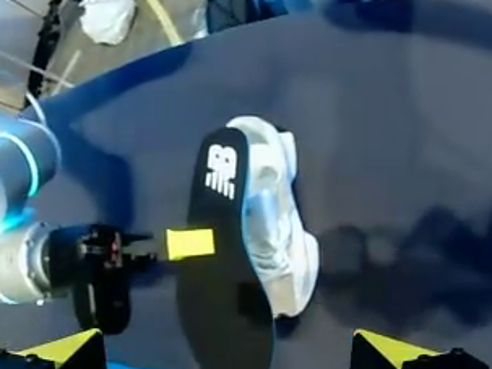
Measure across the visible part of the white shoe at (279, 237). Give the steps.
Physical size ≈ 27.1 cm
Edges: (253, 117), (297, 314)
Size in pixels = √((297 - 253)² + (314 - 117)²) = 202 px
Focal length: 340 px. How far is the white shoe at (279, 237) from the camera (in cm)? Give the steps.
Depth = focal length · physical size / size in pixels = 340 · 27.1 / 202 = 45.6 cm
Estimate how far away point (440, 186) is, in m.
0.43
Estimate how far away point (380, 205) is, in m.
0.47
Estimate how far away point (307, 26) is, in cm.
54.4
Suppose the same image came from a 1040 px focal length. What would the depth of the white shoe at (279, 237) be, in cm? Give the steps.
Depth = focal length · physical size / size in pixels = 1040 · 27.1 / 202 = 139.5 cm
